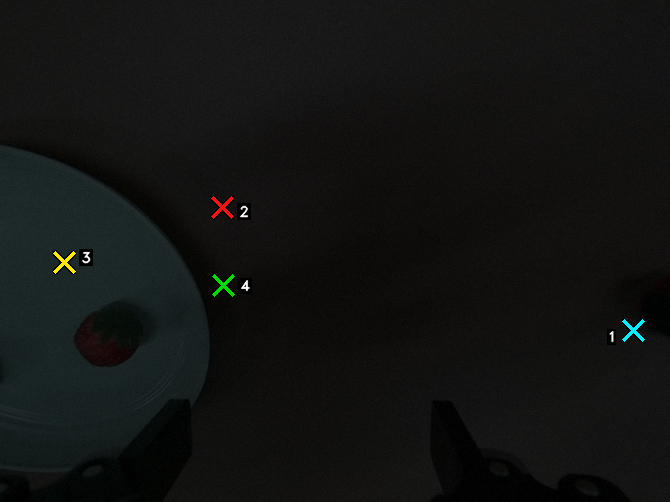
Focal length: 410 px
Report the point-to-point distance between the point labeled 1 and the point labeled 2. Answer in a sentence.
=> They're about 0.279 meters apart.
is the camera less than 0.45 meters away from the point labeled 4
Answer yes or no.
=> yes
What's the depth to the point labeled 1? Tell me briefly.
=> 0.272 meters.
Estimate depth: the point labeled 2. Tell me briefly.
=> Roughly 0.222 meters from the viewpoint.
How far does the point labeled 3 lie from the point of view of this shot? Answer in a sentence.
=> The point labeled 3 sits about 0.224 meters away.
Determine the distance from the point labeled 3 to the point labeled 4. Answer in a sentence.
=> It's about 0.087 meters.
